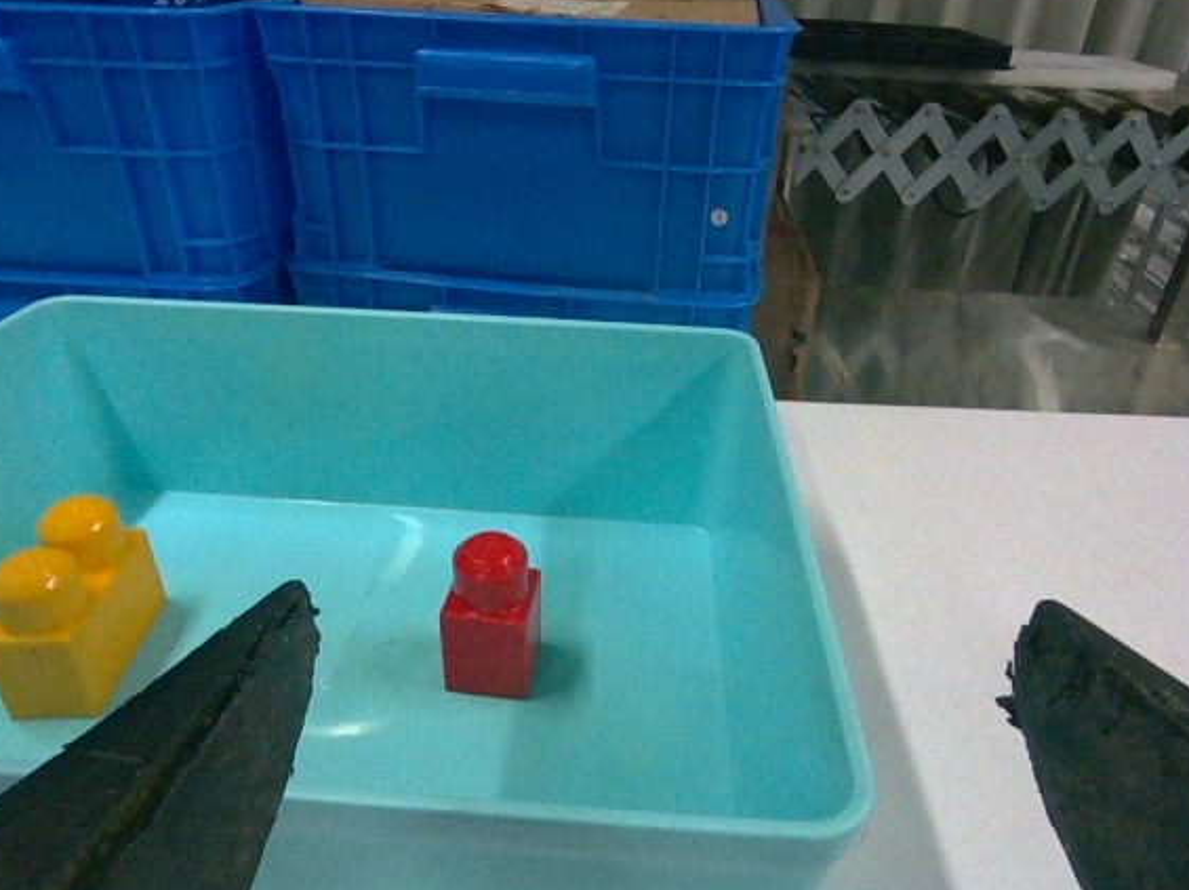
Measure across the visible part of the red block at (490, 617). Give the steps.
True span: about 6.1 cm
Endpoints: (490, 531), (490, 695)
Span in the image = 695 - 531 = 164 px
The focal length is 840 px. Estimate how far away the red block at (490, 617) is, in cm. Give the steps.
Depth = focal length * true span / span in the image = 840 * 6.1 / 164 = 31.2 cm
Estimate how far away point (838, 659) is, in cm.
19.4
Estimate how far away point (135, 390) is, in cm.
38.9
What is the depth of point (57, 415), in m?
0.37
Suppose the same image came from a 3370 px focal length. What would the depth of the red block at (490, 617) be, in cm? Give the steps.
Depth = focal length * true span / span in the image = 3370 * 6.1 / 164 = 125.3 cm
